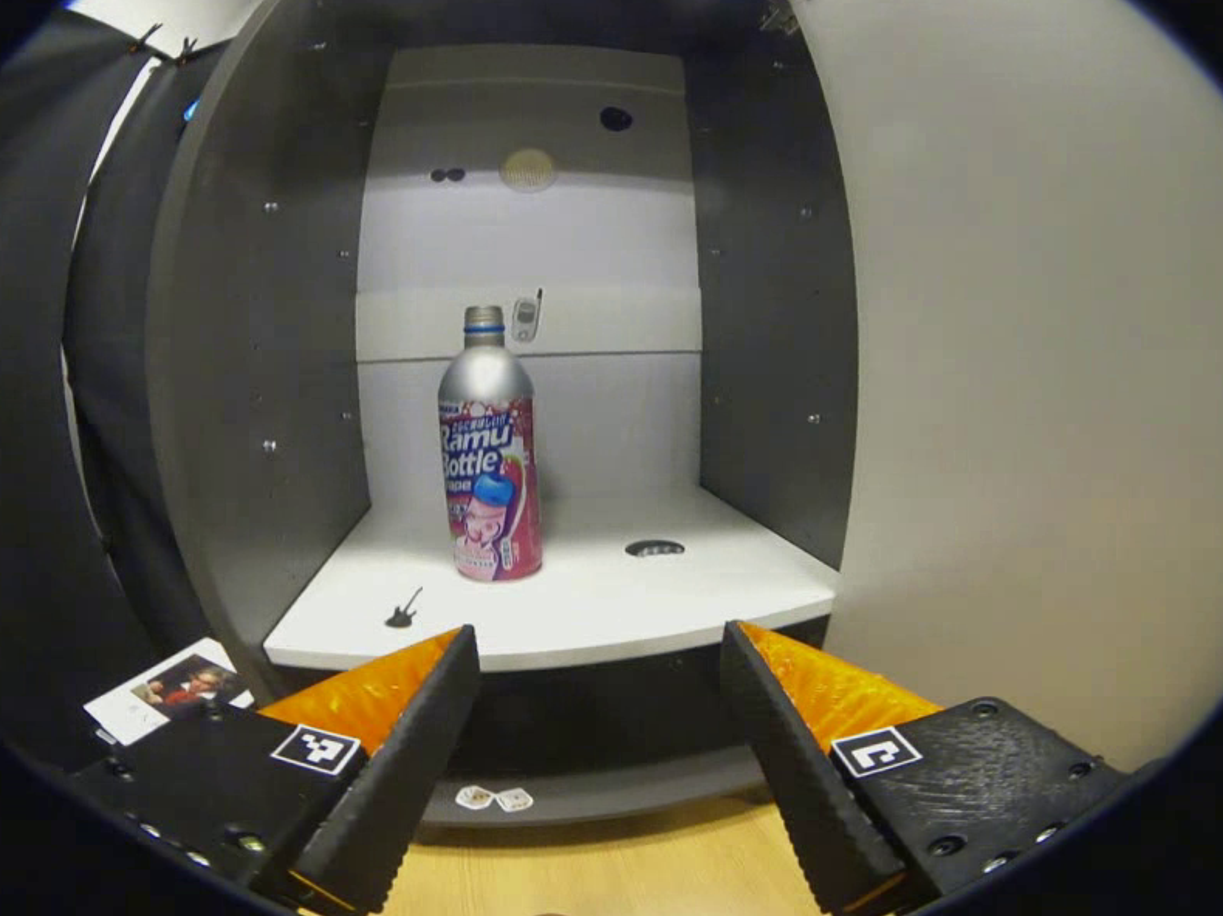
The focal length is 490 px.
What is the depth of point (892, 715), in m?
0.08
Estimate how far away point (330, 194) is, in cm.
32.0
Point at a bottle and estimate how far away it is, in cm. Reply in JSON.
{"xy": [486, 382], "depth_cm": 28.9}
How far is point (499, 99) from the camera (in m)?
0.43
